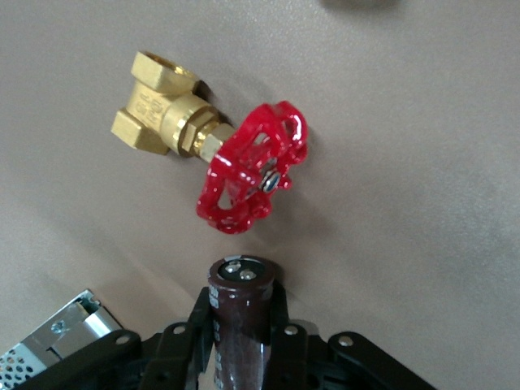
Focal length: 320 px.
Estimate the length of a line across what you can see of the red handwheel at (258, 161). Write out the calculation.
True span ≈ 4.9 cm
Opposite edges: (210, 224), (298, 111)
Span in the image = √((298 - 210)² + (224 - 111)²) = 143 px
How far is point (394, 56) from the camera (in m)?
0.118
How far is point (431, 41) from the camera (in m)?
0.114
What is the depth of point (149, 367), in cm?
9.0
